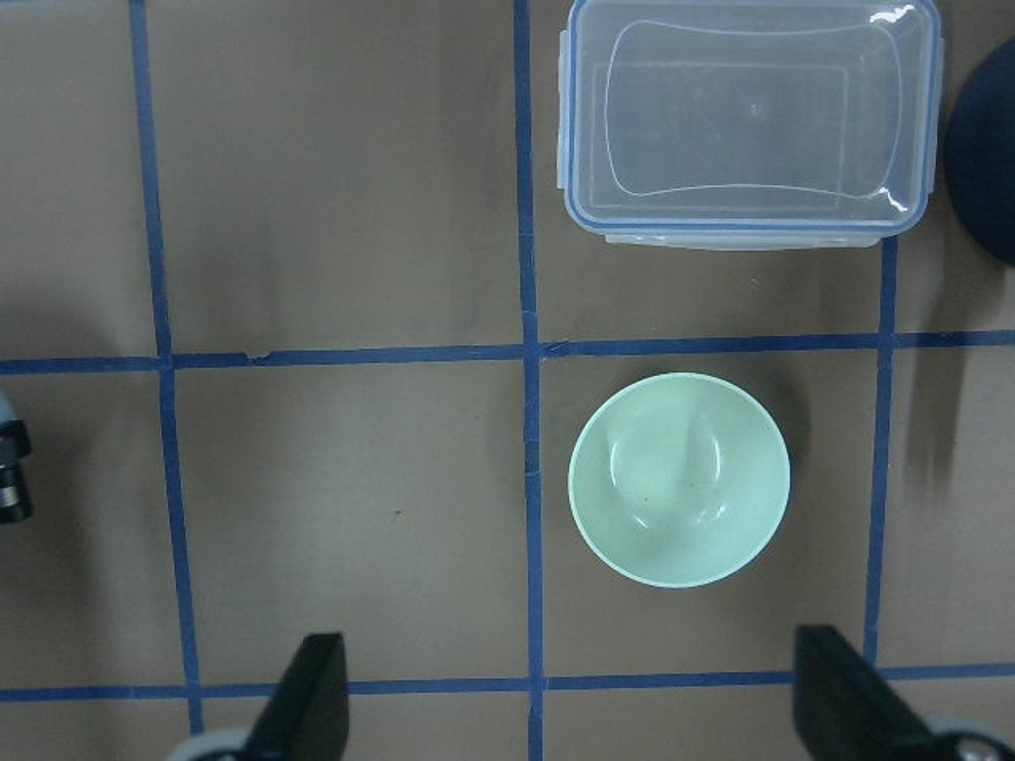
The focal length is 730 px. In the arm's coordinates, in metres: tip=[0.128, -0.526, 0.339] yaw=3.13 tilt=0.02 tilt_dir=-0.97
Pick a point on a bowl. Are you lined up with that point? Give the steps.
Bowl: pixel (677, 474)
Going straight down, the gripper lands at: (536, 426)
Gap right in the image ≈ 0.096 m
Gap up in the image ≈ -0.034 m
Image right, in the arm's axes = (cos(yaw), sin(yaw)) = (cos(3.13), sin(3.13)) = (-1.000, 0.012)
Image up, in the arm's axes = (-sin(yaw), cos(yaw)) = (-0.012, -1.000)
Move = gap right × image right + gap up × image up = 0.096 × (-1.000, 0.012) + (-0.034) × (-0.012, -1.000) = (-0.096, 0.035) m
New position = tip + move = (0.128, -0.526) + (-0.096, 0.035) = (0.032, -0.491) m
Length of the move = √((-0.096)² + 0.035²) = 0.102 m
Lined up (within 0.02 m)? 0.102 ≥ 0.02, so no
